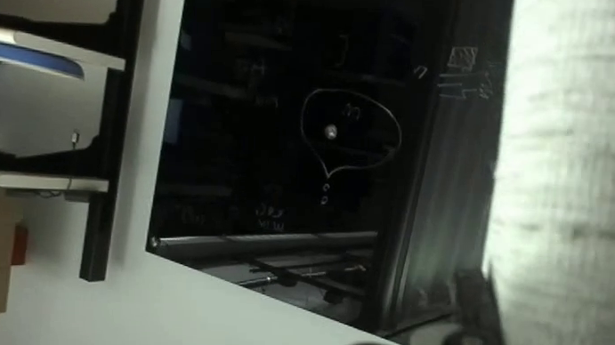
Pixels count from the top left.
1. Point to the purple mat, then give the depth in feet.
The camera can't see the purple mat from here.
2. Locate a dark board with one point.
x=307, y=24
